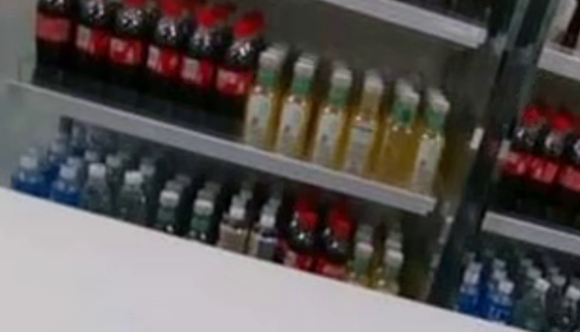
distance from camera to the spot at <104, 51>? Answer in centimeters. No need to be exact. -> 131cm.
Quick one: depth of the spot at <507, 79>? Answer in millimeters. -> 1143mm.
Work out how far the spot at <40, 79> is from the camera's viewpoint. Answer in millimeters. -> 1342mm.
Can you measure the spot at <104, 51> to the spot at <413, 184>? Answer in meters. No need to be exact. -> 0.68m.
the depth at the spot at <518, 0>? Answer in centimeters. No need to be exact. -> 111cm.
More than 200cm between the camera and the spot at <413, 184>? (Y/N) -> N.
